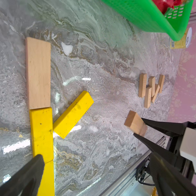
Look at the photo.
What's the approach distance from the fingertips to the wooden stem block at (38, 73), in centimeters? 8.8 centimeters
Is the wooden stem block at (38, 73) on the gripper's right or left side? left
